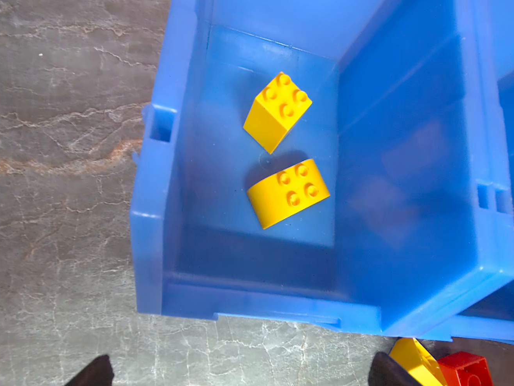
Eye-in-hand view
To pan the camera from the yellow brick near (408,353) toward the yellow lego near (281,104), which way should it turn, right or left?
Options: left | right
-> left
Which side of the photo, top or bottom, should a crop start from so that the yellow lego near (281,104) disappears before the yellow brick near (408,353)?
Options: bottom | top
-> top
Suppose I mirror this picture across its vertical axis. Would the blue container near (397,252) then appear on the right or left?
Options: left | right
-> left
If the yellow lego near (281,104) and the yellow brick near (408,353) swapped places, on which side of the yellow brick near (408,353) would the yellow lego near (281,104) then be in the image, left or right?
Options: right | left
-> right
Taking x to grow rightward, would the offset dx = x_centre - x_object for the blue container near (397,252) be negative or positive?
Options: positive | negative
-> negative
